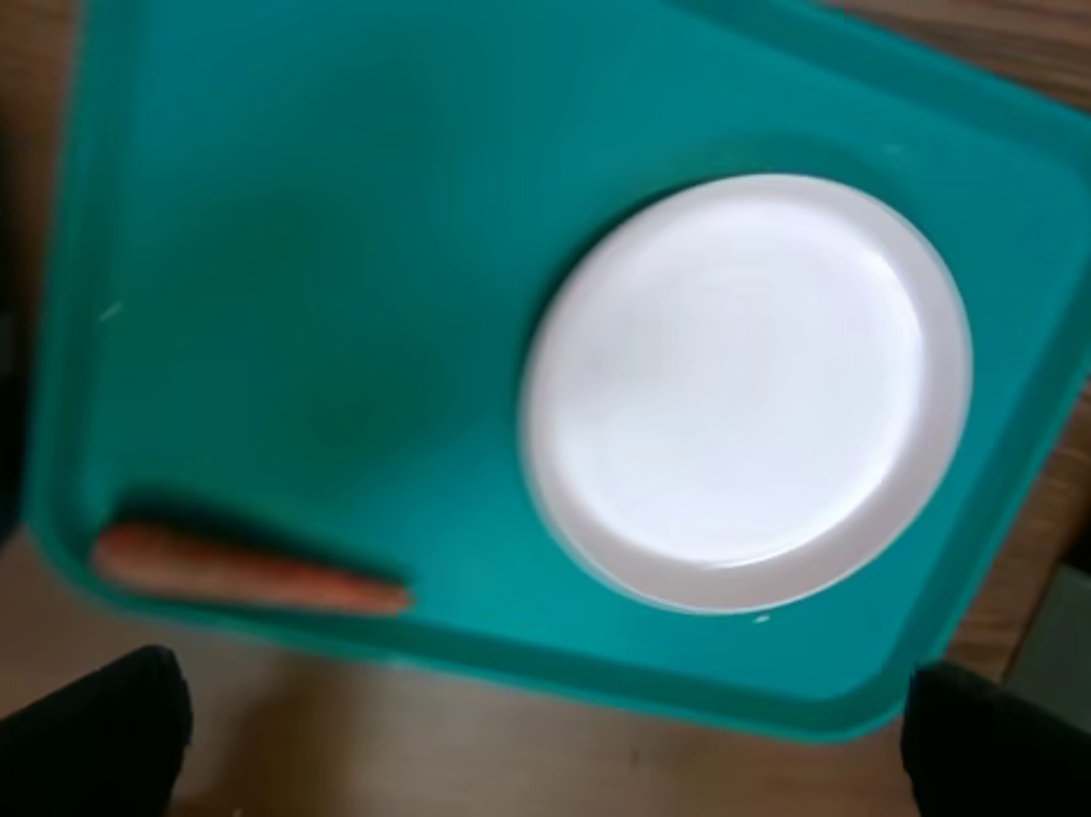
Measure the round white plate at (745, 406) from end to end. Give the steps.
Real span ~ 19.9 cm
Opposite edges: (524, 393), (968, 393)
Span in the image = 968 - 524 = 444 px
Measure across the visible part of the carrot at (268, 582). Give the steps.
Real span ~ 12.2 cm
Opposite edges: (96, 548), (400, 609)
Span in the image = sqrt((400 - 96)**2 + (609 - 548)**2) = 310 px
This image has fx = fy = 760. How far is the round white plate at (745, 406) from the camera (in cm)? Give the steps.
Distance from the camera = focal length * real span / span in the image = 760 * 19.9 / 444 = 34.1 cm
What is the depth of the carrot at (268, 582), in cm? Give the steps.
Distance from the camera = focal length * real span / span in the image = 760 * 12.2 / 310 = 29.9 cm
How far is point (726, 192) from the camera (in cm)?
29.4
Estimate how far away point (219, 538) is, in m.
0.322
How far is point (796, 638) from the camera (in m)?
0.373
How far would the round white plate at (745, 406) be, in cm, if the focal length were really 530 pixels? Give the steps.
Distance from the camera = focal length * real span / span in the image = 530 * 19.9 / 444 = 23.8 cm
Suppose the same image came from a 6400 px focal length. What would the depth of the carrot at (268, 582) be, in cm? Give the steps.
Distance from the camera = focal length * real span / span in the image = 6400 * 12.2 / 310 = 251.9 cm
